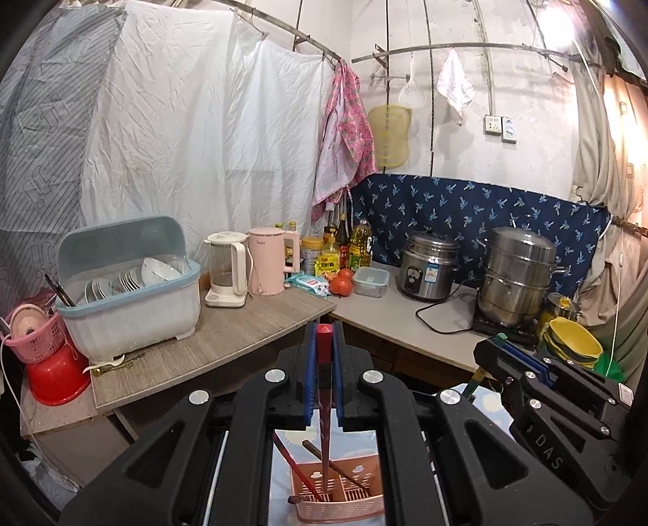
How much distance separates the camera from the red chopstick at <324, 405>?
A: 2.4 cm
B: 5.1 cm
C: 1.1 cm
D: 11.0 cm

D: 11.0 cm

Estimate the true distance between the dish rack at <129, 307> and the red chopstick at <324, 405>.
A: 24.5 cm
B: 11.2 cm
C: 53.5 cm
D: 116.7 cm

C: 53.5 cm

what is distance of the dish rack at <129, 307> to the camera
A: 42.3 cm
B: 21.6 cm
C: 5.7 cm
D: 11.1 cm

A: 42.3 cm

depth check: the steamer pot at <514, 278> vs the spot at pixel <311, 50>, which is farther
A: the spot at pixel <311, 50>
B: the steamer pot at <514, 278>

A: the spot at pixel <311, 50>

